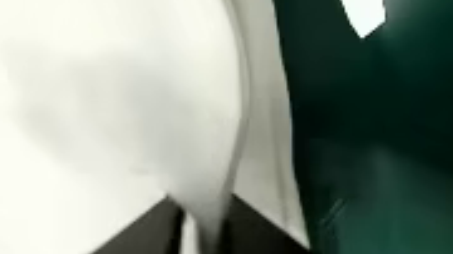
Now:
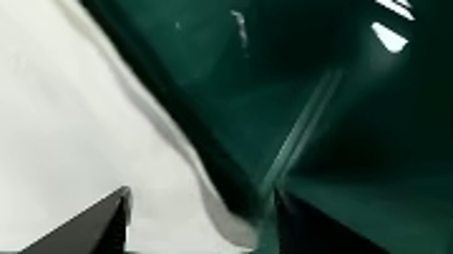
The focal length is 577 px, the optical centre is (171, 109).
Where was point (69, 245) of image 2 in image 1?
on the gripper
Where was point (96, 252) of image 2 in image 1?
on the gripper
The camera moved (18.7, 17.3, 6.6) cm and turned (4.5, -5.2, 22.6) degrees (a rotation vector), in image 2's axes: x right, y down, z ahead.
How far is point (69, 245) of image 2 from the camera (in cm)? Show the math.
Same point in image 1: it moves with the camera, so can't triangulate
Depth by eye ≈ 12.6 cm
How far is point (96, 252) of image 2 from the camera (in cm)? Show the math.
Same point in image 1: it moves with the camera, so can't triangulate
Depth by eye ≈ 13.0 cm
